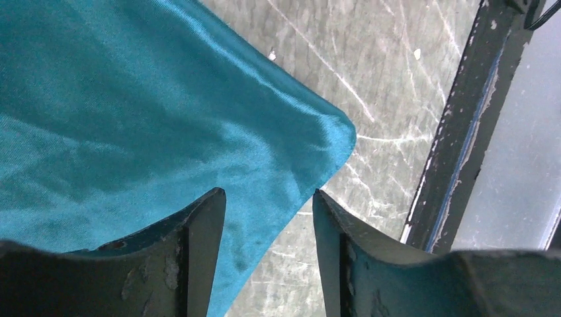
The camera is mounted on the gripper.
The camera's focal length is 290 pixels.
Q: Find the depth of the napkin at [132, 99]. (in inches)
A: 6.5 inches.
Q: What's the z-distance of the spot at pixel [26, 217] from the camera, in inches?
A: 6.1 inches.
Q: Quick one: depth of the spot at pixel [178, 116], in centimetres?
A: 18.0 centimetres.
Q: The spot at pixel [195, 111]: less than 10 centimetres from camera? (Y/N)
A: N.
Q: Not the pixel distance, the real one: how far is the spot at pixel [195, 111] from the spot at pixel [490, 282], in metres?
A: 0.177 metres.
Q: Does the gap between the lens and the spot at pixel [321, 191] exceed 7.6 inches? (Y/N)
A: N.
